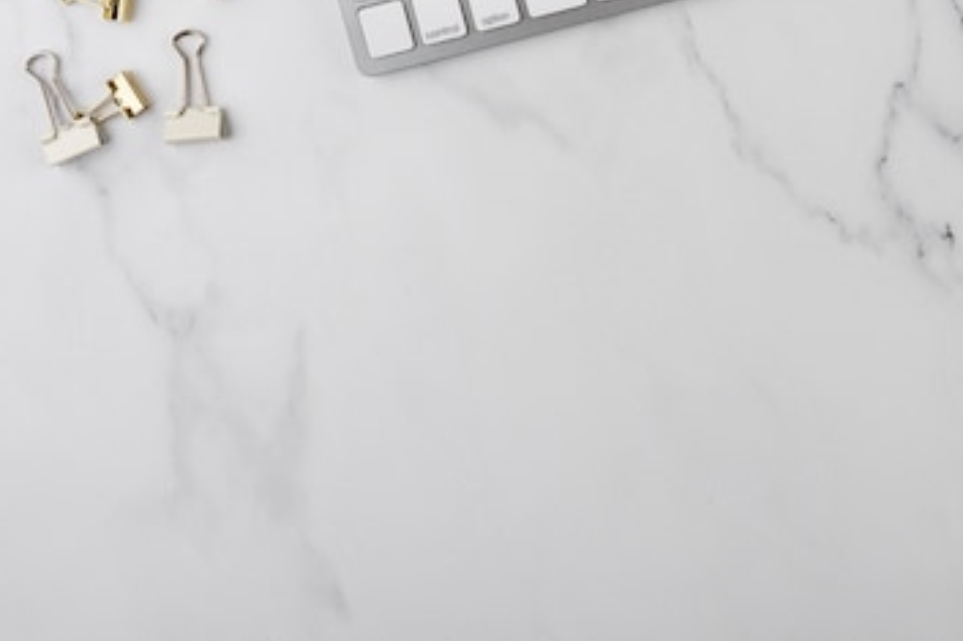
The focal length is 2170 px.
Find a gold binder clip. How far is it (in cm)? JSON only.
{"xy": [192, 96], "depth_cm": 76.3}
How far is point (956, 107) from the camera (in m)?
0.771
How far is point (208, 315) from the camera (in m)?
0.770
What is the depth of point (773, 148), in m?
0.770
